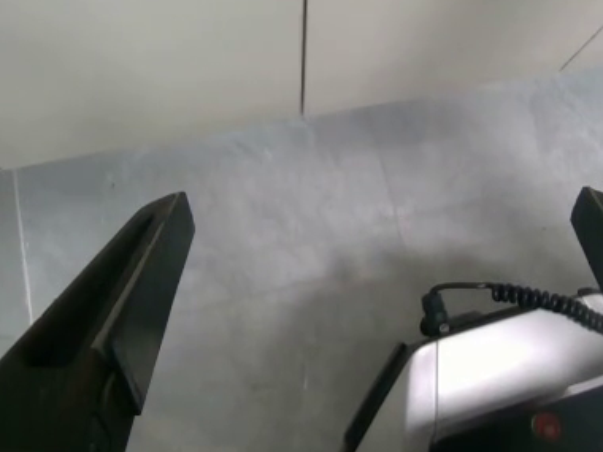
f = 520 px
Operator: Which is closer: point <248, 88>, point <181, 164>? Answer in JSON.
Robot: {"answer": "point <248, 88>"}
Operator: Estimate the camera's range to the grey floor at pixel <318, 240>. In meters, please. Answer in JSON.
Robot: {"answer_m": 0.774}
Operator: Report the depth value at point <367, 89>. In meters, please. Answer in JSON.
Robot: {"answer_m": 0.643}
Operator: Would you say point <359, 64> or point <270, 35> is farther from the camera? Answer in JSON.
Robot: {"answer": "point <359, 64>"}
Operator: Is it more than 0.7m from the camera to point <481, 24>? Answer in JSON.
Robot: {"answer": false}
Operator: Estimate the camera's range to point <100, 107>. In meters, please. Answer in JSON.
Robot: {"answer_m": 0.552}
